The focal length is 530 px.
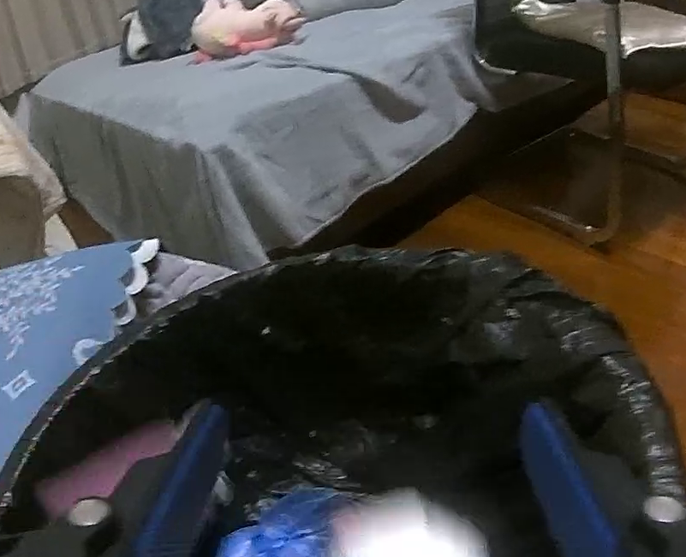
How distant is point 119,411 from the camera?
30.3cm

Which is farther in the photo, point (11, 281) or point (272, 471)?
point (11, 281)

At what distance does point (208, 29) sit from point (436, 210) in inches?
29.56

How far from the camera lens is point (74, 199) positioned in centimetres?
191.4

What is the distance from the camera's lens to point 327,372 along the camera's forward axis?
1.163ft

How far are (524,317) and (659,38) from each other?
943mm

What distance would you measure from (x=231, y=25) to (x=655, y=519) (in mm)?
1324

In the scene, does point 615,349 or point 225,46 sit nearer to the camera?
point 615,349

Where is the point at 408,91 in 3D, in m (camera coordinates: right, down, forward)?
(0.138, -0.405, 1.082)

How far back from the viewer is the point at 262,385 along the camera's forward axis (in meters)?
0.357

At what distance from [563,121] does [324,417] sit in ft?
5.194

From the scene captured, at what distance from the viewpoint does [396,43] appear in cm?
108.6

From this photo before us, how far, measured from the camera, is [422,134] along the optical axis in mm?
1153

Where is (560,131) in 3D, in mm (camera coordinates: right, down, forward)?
(718, -489, 1595)

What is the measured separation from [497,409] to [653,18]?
1.130m

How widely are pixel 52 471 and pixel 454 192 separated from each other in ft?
4.043

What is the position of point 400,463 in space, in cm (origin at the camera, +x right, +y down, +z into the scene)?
(3.8, 12.5, 33.9)

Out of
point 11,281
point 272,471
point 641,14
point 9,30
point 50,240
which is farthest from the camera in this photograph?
point 9,30

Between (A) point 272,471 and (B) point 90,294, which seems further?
(B) point 90,294

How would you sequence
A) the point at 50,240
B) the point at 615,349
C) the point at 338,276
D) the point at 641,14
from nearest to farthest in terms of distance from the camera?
the point at 615,349 < the point at 338,276 < the point at 641,14 < the point at 50,240

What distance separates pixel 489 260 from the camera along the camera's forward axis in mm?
281

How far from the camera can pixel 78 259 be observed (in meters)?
0.445

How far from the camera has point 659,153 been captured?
1.346 m
